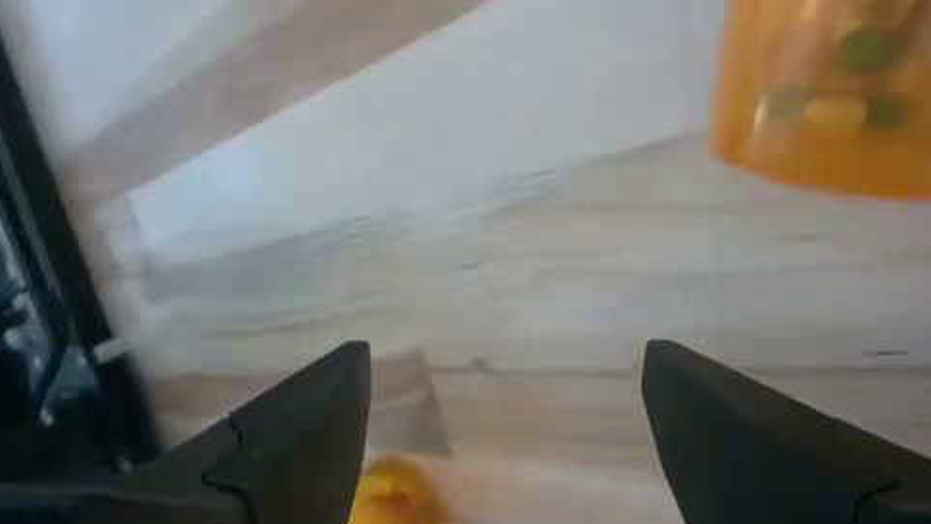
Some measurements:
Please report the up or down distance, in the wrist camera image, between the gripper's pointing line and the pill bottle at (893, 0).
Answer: A correction of 6.0 centimetres up.
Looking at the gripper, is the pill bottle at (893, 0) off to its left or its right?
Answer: That's right.
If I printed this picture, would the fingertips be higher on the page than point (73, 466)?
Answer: Yes.
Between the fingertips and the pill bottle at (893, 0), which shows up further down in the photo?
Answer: The fingertips are further down in the photo.
